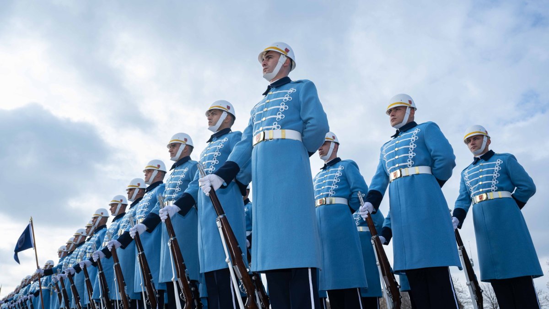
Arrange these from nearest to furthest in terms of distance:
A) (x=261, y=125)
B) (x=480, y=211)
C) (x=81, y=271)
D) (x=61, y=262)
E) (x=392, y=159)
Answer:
1. (x=261, y=125)
2. (x=392, y=159)
3. (x=480, y=211)
4. (x=81, y=271)
5. (x=61, y=262)

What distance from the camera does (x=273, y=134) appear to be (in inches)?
184

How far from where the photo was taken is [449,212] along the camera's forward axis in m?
5.65

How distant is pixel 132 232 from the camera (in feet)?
25.6

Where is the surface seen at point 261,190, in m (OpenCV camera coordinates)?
(-0.12, 0.34, 4.50)

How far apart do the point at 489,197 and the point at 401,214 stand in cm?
220

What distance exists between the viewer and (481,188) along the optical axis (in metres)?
7.27

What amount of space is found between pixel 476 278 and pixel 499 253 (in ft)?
1.64

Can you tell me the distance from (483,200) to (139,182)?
7.78 meters

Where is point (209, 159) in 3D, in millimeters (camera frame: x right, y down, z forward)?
(-921, 71, 6762)

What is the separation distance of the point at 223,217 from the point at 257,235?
85cm

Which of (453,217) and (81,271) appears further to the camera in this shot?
(81,271)

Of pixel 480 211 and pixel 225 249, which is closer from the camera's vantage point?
pixel 225 249

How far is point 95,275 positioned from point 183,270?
746cm

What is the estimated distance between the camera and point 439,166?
5688 mm

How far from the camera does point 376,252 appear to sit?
6.36 meters

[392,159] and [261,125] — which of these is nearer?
[261,125]

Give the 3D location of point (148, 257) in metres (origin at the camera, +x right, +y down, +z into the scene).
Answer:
(-2.20, 1.80, 8.35)

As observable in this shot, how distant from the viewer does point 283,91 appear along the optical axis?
16.3 ft

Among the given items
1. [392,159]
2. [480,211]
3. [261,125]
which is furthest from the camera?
[480,211]

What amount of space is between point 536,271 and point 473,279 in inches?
34.2

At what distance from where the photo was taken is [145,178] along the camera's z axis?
32.2ft

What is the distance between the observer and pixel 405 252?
18.1ft
